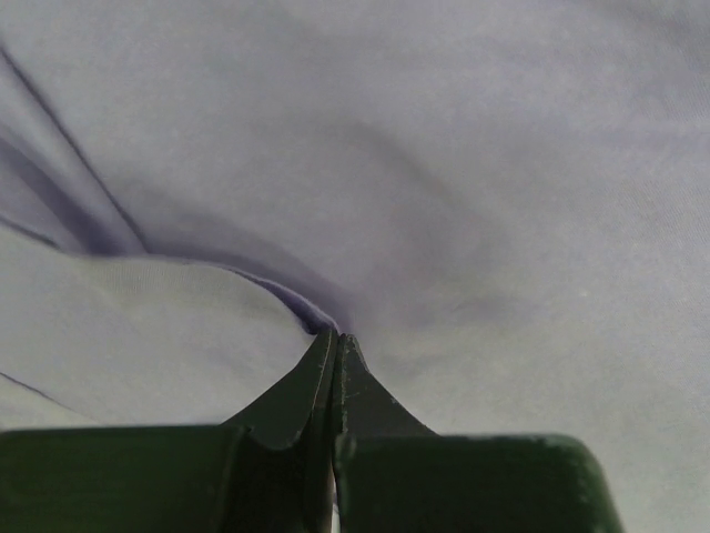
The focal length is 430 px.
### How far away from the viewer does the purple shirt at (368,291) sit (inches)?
Roughly 6.5 in.

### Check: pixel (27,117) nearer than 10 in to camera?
yep

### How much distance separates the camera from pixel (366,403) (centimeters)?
The camera is 8.6 cm from pixel (366,403).

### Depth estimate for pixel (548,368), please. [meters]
Approximately 0.169 m.

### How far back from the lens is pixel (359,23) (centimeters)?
It's 13.3 cm away.

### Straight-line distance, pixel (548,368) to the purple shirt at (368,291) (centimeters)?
Approximately 7.7 cm.

